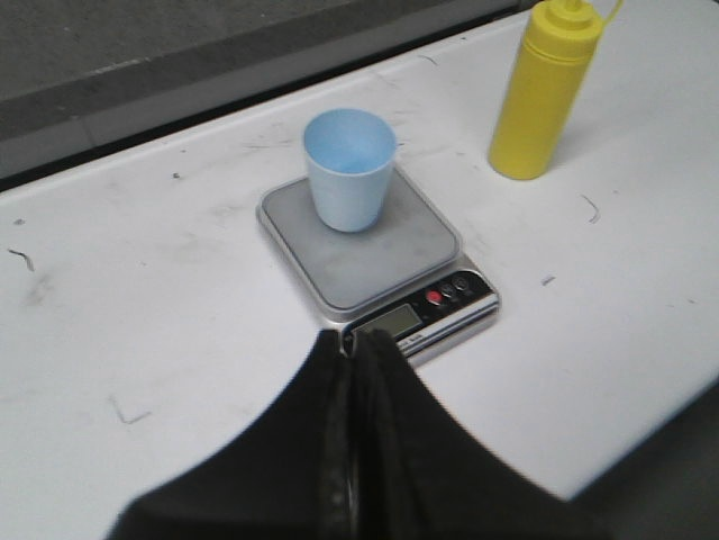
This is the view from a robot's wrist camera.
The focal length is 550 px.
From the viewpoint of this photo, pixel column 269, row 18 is 565 millimetres away.
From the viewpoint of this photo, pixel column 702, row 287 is 507 millimetres away.
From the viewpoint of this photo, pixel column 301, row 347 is 450 millimetres away.
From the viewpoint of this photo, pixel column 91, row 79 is 501 millimetres away.
